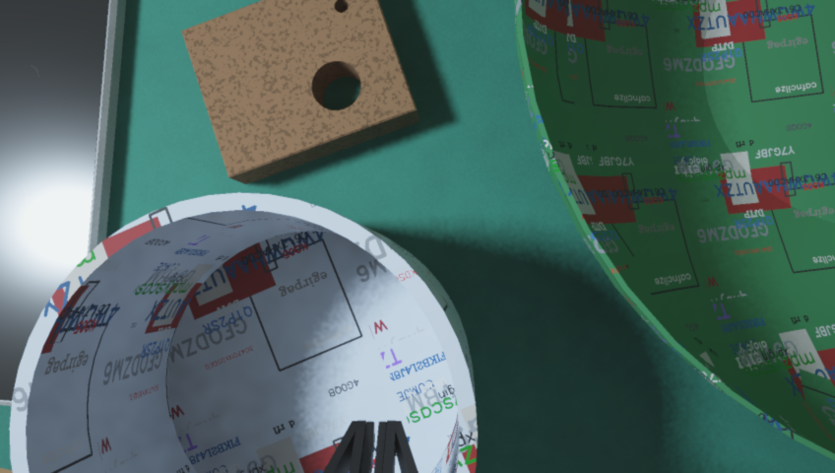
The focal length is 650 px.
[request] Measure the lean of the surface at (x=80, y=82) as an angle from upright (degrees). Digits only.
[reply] 90
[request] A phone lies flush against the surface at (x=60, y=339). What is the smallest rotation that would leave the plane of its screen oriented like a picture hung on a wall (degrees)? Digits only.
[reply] 0
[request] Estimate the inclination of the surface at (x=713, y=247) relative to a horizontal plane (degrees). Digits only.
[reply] 32
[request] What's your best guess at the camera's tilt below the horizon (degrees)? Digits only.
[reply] 85
